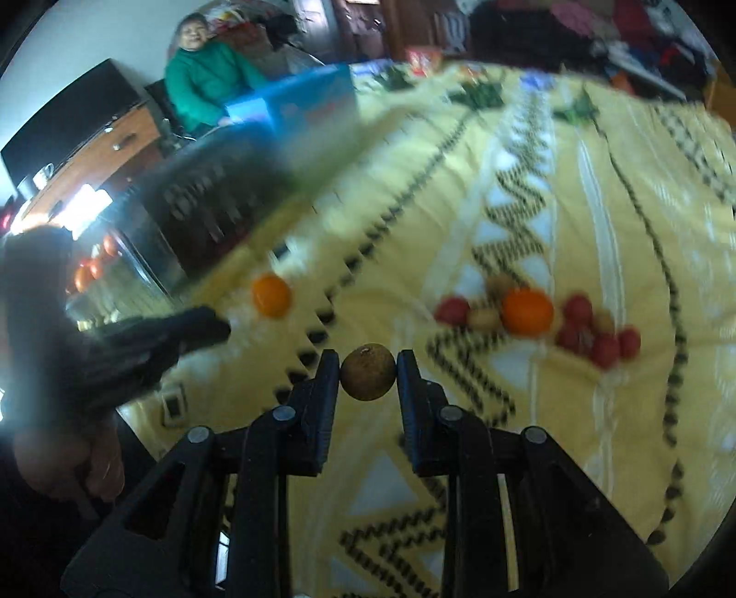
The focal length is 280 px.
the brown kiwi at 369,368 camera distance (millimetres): 113
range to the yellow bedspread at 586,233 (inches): 9.0
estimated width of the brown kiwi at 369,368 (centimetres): 2.6
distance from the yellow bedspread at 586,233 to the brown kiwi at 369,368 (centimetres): 28.1
